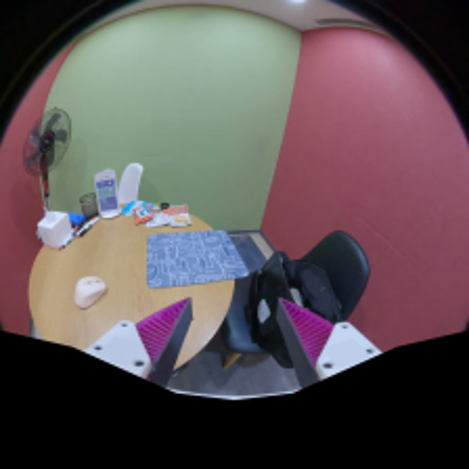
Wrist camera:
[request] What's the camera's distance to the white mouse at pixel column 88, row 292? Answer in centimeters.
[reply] 32.5 centimeters
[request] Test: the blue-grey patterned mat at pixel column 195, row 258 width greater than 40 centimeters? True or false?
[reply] false
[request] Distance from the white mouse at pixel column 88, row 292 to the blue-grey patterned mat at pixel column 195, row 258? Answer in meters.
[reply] 0.345 meters
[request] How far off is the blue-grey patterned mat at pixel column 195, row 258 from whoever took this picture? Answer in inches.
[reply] 22.2 inches
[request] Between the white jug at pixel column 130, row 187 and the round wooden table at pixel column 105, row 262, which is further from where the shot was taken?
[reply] the white jug
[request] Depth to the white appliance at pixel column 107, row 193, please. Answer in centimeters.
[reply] 61.3 centimeters
